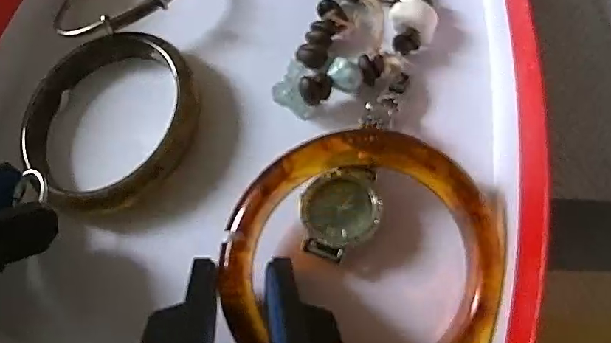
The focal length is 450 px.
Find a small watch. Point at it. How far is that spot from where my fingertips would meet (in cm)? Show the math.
Where the fingertips would meet: pixel (244, 277), depth: about 12.9 cm
Small watch: pixel (339, 203), depth: about 12.5 cm
Ahead = object depth - fingertip depth = 12.5 - 12.9 = -0.4 cm
Right of the fingertips: about 2.7 cm
Down from the fingertips: about -2.2 cm
Distance = sqrt(ahead^2 + right^2 + down^2) = sqrt((-0.4)^2 + 2.7^2 + (-2.2)^2) = 3.5 cm
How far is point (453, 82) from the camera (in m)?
0.142
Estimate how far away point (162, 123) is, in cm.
16.1
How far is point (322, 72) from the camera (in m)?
0.152
